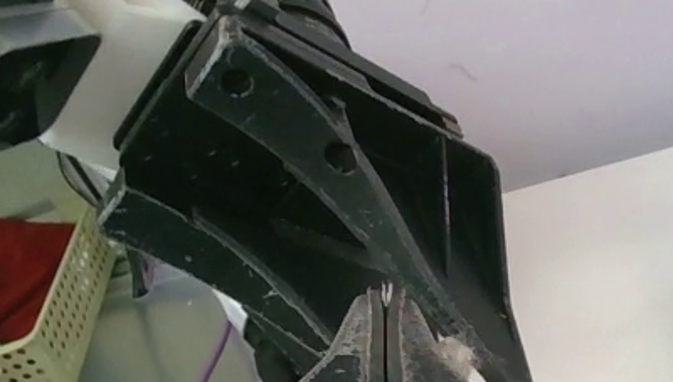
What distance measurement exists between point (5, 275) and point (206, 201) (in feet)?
2.430

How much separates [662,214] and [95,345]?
1.956 ft

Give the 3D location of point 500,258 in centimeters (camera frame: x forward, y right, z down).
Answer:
(21.9, 5.1, 2.1)

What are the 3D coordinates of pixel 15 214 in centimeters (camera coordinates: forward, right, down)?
(98.5, -41.9, 3.3)

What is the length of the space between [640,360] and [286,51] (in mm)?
448

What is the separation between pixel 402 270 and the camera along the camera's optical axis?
0.195m

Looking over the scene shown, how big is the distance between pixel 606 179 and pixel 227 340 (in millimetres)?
413

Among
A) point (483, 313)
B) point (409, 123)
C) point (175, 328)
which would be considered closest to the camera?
point (483, 313)

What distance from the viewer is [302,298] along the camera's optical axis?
208mm

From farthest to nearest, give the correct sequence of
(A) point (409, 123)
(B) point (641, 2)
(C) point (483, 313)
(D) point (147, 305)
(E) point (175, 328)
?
(D) point (147, 305) > (E) point (175, 328) > (B) point (641, 2) > (A) point (409, 123) > (C) point (483, 313)

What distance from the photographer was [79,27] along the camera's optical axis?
0.626 feet

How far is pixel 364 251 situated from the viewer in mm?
227

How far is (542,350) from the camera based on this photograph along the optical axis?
57.3cm

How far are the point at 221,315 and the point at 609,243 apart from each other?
1.294 feet

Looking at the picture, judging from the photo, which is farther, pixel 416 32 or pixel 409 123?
pixel 416 32

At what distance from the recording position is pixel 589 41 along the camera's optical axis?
0.732 meters

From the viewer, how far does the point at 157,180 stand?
0.210m

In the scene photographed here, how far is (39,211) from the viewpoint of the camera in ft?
3.161

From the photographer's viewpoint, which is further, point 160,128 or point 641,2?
point 641,2

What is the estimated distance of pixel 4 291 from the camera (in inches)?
33.43

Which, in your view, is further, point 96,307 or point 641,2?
point 96,307

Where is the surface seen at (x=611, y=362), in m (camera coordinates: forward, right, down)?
(0.540, 0.213, 0.133)

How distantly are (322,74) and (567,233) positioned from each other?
20.86 inches
